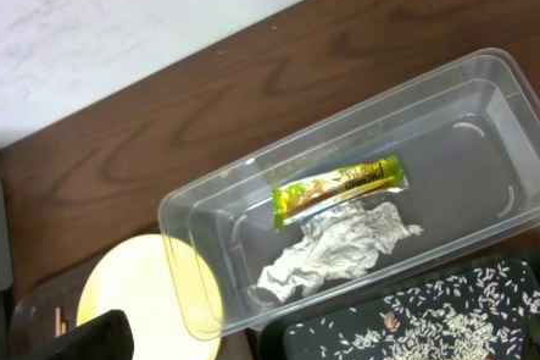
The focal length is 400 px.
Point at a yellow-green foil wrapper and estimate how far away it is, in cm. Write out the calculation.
Location: (305, 197)
Opposite edges: (274, 209), (402, 168)
Span in pixels = √((402 - 274)² + (209 - 168)²) = 134 px
Physical span ≈ 13.4 cm
Distance from the camera = focal length · physical span / span in pixels = 400 · 13.4 / 134 = 40.0 cm
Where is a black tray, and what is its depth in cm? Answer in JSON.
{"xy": [291, 358], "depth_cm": 39.8}
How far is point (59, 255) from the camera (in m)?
0.504
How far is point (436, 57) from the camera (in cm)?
41.4
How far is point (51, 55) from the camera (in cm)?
44.0
